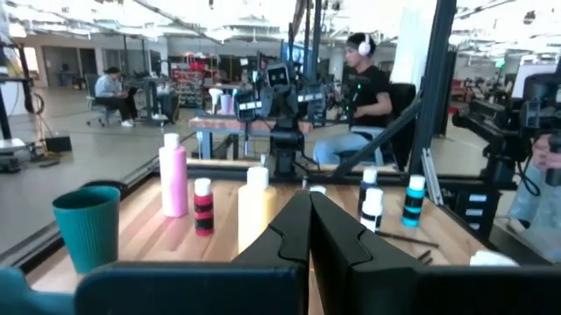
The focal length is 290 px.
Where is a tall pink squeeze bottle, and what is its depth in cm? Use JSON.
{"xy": [172, 151], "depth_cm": 53.8}
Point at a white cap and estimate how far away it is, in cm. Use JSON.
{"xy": [258, 171], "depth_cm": 36.2}
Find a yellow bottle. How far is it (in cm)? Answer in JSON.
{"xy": [256, 192], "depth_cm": 35.9}
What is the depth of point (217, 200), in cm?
65.9
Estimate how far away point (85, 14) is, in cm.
449.6
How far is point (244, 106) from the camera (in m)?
0.60
